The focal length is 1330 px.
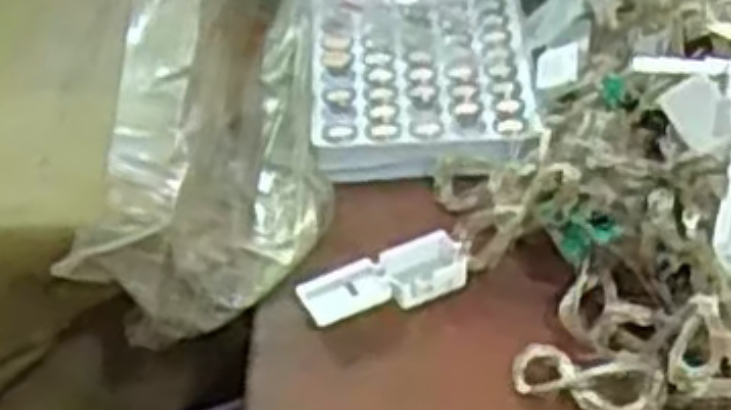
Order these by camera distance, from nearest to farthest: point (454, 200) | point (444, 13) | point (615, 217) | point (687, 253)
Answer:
point (687, 253) → point (615, 217) → point (454, 200) → point (444, 13)

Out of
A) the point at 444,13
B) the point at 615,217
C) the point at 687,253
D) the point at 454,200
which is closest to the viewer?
the point at 687,253

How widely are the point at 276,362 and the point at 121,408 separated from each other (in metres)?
0.126

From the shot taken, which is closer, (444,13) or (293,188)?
(293,188)

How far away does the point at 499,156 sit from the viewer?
0.492 metres

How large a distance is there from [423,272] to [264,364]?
0.063 metres

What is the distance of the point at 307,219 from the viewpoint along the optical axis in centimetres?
47.4

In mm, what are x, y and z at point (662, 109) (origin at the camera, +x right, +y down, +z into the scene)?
(92, -30, 409)

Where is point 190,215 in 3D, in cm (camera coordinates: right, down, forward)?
(-6.1, 0.4, 46.8)

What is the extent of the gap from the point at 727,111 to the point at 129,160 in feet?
0.634

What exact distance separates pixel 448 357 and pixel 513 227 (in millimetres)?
52

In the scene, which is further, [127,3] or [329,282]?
[127,3]

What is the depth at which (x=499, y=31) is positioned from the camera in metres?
0.552

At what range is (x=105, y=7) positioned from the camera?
52.5 centimetres

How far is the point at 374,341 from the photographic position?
1.438ft

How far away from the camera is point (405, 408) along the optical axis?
1.370 ft

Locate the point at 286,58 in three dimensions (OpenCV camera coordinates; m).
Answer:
(-0.032, -0.060, 0.546)

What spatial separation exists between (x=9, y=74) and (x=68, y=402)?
0.414 ft

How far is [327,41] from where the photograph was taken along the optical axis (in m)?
0.549

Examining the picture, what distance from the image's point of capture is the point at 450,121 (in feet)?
1.670

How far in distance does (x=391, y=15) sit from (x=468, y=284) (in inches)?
5.98

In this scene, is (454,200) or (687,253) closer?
(687,253)

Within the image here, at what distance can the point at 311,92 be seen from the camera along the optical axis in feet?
1.719
